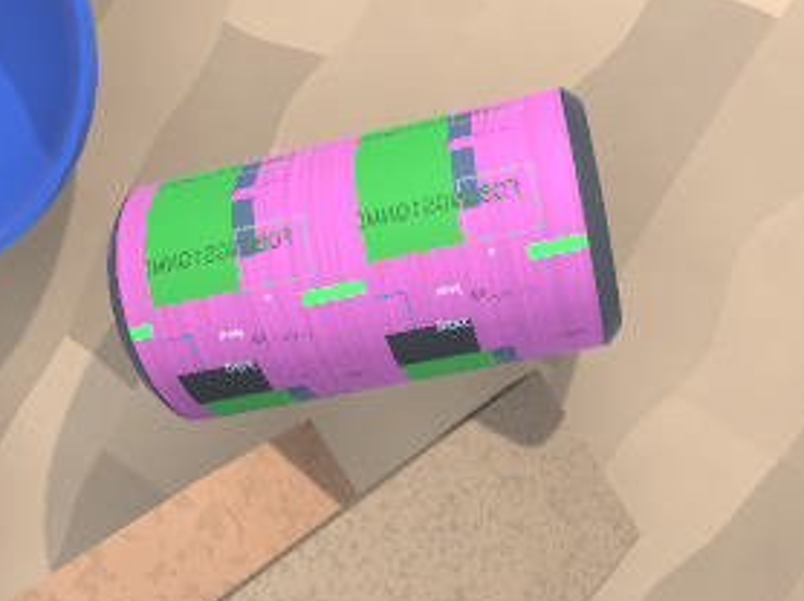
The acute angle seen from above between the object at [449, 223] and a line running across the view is 12°.
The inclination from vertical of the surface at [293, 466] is 0°.
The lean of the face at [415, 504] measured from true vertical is 34°.
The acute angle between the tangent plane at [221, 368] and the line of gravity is 54°.
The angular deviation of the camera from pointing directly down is 11°.
